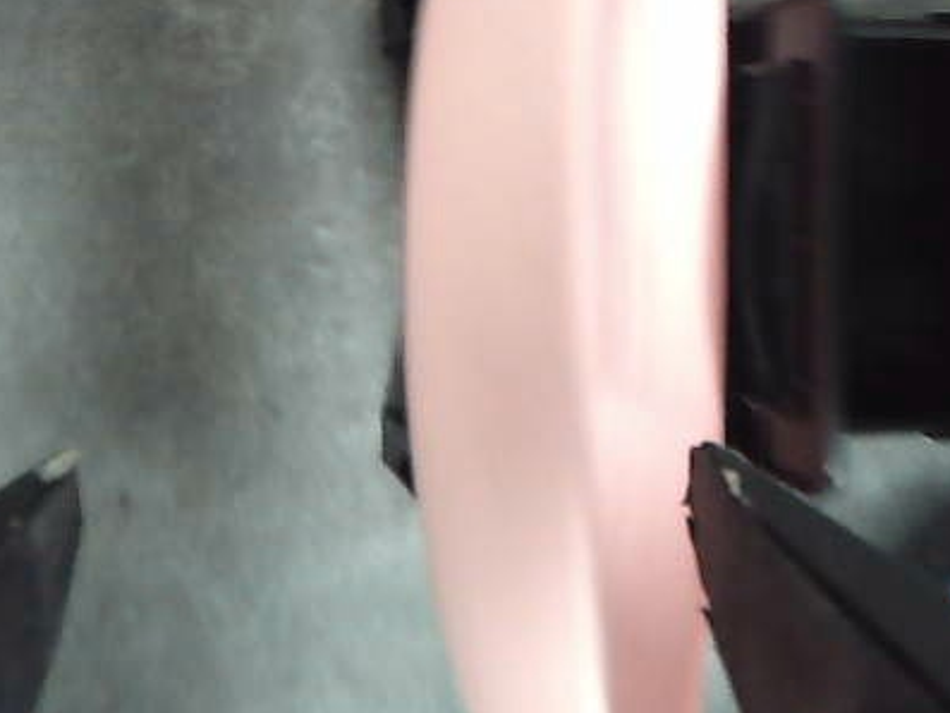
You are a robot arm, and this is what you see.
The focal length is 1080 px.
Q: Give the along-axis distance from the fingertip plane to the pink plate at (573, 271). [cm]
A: That'd be 0.9 cm.
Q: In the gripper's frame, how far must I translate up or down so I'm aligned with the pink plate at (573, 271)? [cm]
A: Go 2.2 cm up.
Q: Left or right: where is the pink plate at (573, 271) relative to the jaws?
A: Right, judging by the image.
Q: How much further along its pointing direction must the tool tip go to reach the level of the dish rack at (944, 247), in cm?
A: Looks like 17.3 cm.
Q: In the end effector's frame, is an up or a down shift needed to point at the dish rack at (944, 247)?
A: You'd move down.
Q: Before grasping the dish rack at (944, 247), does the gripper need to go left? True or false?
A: false
